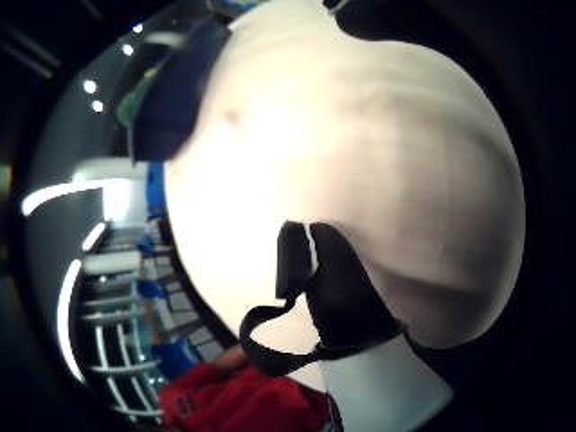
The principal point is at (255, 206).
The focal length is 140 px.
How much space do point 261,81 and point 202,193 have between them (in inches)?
5.36

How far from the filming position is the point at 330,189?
6.9cm

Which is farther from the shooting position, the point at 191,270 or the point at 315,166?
the point at 191,270

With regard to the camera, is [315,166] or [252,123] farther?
[252,123]

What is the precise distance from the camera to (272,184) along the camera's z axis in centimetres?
9.4

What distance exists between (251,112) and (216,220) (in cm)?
10.9

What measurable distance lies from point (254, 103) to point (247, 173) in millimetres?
63

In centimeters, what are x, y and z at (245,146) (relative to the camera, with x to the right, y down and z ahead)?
(-0.9, -5.1, 11.1)

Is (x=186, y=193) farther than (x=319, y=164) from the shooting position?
Yes

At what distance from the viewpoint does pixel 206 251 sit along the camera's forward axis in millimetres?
165

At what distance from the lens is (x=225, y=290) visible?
0.455ft

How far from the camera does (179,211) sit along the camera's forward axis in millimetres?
236

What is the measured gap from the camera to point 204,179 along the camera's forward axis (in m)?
0.162

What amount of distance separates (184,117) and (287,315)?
26.1cm

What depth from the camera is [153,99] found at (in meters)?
0.126

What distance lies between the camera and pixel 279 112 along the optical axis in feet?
0.286

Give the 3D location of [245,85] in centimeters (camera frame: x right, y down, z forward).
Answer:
(-1.0, -12.1, 11.0)

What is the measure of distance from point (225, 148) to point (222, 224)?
2.97 inches

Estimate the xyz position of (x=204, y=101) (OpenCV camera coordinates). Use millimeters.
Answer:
(-79, -160, 172)

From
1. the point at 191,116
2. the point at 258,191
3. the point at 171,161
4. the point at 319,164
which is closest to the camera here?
the point at 319,164

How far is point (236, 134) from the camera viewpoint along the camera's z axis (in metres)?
0.119

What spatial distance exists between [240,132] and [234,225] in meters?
0.085

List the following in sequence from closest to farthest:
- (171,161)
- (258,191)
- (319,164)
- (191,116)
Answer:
1. (319,164)
2. (258,191)
3. (191,116)
4. (171,161)
